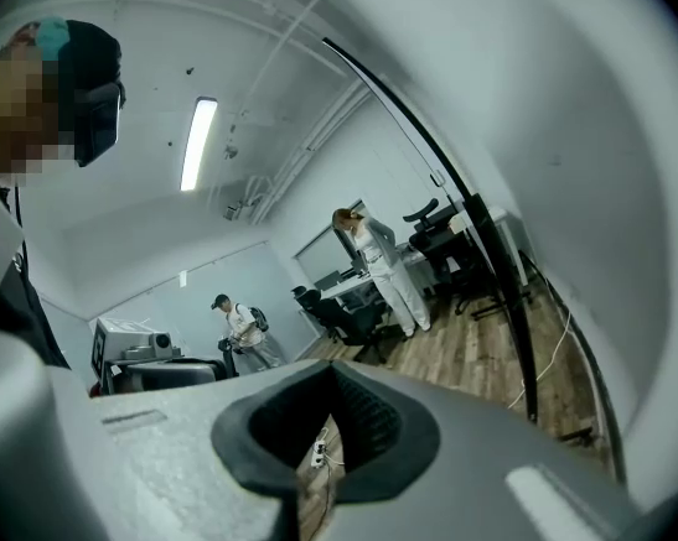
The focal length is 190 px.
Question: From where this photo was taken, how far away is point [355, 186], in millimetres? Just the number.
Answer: 2631

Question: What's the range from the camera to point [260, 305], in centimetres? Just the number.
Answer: 329.3

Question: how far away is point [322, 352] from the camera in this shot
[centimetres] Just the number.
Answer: 284.6

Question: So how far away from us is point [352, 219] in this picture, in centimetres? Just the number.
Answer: 183.3

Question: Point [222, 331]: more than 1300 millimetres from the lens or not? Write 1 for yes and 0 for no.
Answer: 1

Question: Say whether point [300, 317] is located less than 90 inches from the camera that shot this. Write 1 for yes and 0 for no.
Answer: 0

